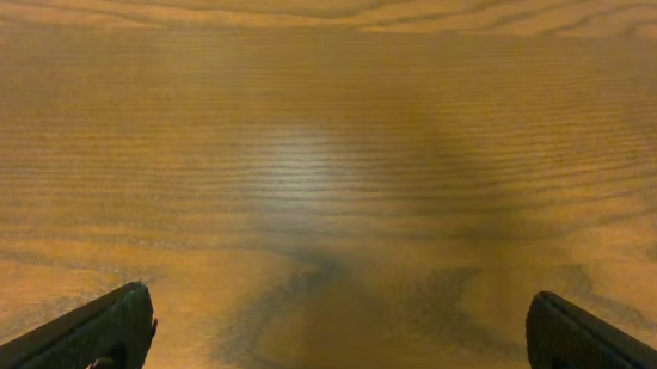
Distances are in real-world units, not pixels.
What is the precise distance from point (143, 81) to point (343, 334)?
0.642 feet

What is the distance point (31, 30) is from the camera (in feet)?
0.87

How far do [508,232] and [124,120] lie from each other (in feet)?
0.75

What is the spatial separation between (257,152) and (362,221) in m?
0.07

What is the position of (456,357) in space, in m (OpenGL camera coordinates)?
(0.058, -0.079, -0.176)

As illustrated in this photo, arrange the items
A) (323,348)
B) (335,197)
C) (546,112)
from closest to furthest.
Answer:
(323,348) < (335,197) < (546,112)

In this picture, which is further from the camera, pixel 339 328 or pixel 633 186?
pixel 633 186

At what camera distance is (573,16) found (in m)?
0.30

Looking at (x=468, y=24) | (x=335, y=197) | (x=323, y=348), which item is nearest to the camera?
(x=323, y=348)

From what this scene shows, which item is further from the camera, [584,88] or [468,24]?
[468,24]

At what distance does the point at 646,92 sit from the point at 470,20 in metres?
0.13

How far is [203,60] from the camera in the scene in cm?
25.8

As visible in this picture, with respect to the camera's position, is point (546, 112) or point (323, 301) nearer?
point (323, 301)

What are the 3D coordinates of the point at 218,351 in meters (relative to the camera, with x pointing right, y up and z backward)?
(-0.049, -0.074, -0.173)

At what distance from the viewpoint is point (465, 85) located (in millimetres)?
259

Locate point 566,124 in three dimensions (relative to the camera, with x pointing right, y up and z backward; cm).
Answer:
(15.5, 3.9, -24.6)

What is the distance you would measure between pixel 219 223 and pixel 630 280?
0.21 m

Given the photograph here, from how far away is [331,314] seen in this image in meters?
0.18

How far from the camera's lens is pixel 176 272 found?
18.9 cm

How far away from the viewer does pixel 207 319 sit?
179 millimetres

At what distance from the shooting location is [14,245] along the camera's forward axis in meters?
0.19

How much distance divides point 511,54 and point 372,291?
0.20 m

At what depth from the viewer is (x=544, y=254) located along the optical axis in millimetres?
202
